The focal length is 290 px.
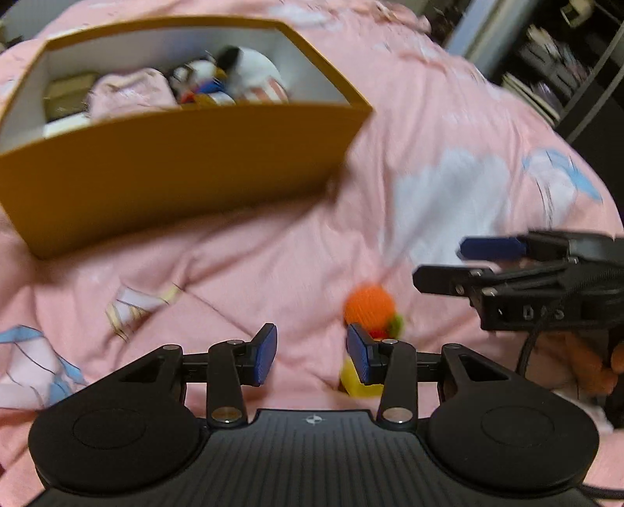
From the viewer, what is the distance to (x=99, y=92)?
0.642 feet

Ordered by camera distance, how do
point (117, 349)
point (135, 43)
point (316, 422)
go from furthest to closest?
point (135, 43) → point (117, 349) → point (316, 422)

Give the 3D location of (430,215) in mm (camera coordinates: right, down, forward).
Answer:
(107, -42, 250)

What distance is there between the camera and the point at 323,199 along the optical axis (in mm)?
285

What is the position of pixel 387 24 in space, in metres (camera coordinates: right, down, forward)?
(0.294, -0.937, 0.843)

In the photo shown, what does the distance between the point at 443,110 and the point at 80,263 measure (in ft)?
1.266

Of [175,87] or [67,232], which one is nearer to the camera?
[67,232]

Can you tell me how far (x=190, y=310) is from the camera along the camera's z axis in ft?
0.635

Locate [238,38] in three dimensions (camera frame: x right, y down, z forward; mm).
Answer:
(-93, -279, 277)

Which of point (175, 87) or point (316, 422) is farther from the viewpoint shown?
point (175, 87)

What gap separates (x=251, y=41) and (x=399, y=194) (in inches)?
10.74

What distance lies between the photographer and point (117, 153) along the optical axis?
0.457 ft

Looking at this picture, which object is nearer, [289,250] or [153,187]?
[153,187]

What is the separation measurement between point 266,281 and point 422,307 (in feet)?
0.449

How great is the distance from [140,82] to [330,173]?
22.9 cm

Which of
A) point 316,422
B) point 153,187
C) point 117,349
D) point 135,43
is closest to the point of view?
point 316,422

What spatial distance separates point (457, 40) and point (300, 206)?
146.54 inches

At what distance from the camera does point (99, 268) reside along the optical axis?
17.2cm

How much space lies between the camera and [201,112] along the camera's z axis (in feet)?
0.492

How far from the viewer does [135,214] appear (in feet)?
0.625

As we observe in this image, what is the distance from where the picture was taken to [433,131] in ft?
0.866

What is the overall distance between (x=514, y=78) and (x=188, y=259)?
2357mm

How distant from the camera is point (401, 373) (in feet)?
0.267
